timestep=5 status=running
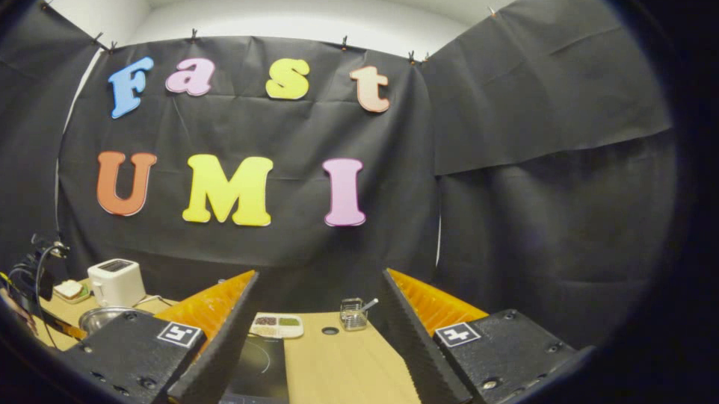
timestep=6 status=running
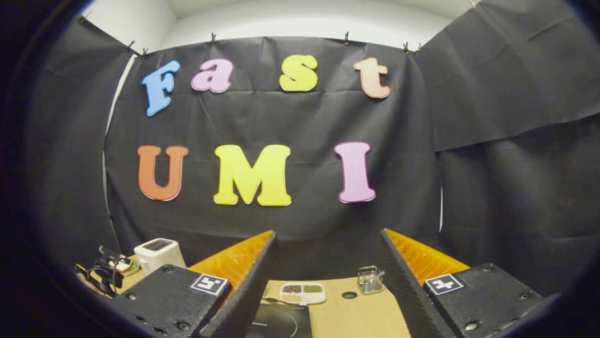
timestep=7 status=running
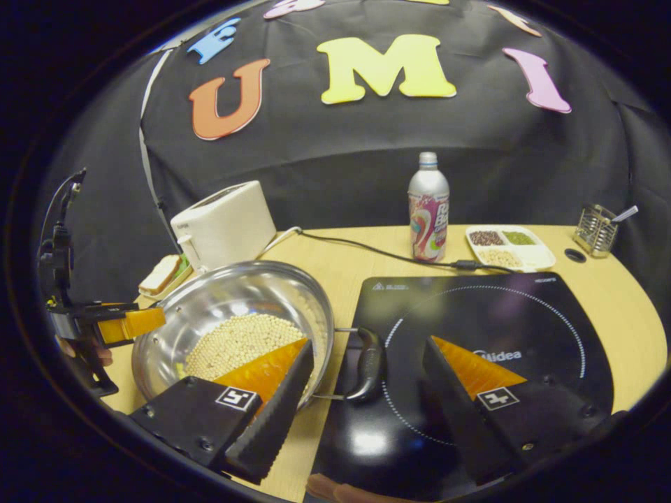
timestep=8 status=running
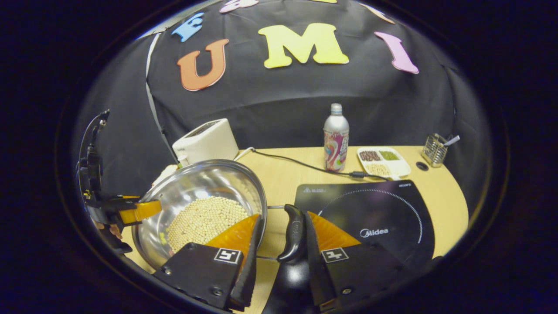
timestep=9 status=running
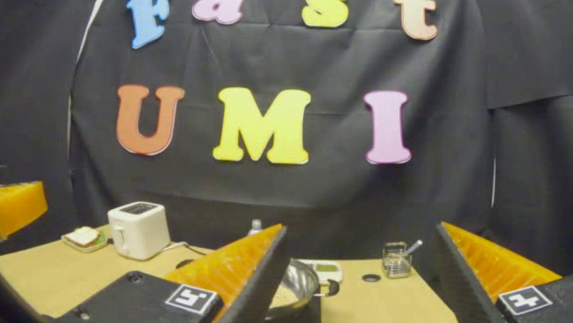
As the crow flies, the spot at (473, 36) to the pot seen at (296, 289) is 125.4 centimetres.
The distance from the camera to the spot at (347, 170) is 102.1 centimetres.
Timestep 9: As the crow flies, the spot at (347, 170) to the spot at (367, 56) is 51.6 centimetres.
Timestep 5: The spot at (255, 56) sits 90.4 centimetres from the camera.
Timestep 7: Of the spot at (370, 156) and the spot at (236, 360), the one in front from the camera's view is the spot at (236, 360).
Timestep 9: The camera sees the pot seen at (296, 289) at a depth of 59.7 centimetres.
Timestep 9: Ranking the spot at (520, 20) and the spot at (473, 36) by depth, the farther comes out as the spot at (473, 36).
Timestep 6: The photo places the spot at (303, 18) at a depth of 113.9 centimetres.
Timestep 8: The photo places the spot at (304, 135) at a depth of 61.4 centimetres.
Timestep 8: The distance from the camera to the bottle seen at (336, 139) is 31.9 centimetres.
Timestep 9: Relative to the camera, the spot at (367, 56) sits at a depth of 100.9 centimetres.
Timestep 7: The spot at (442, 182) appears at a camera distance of 29.4 centimetres.
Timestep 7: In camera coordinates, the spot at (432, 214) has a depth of 31.3 centimetres.
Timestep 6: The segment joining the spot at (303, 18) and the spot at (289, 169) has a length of 131.6 centimetres.
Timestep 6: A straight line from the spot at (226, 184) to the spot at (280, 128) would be 39.3 centimetres long.
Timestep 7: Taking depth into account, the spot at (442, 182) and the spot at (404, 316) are 22.8 centimetres apart.
